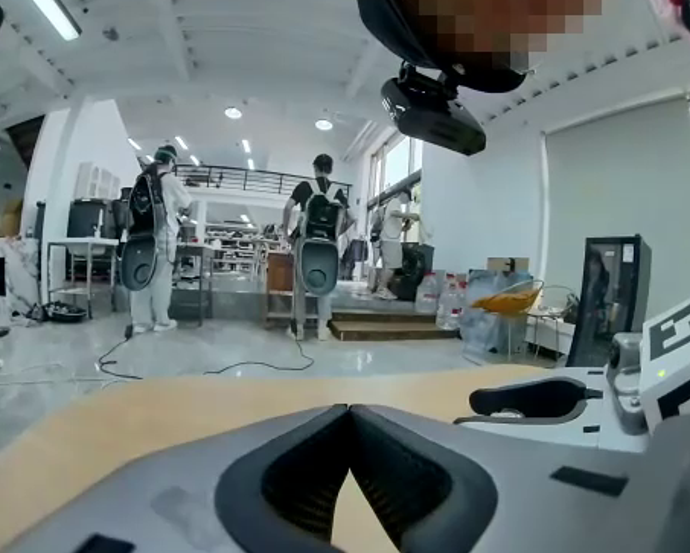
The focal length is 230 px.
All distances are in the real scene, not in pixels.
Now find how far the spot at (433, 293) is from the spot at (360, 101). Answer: approximately 8.1 ft
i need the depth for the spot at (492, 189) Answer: approximately 8.3 ft
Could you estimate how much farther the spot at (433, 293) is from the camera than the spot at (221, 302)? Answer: approximately 1.4 ft
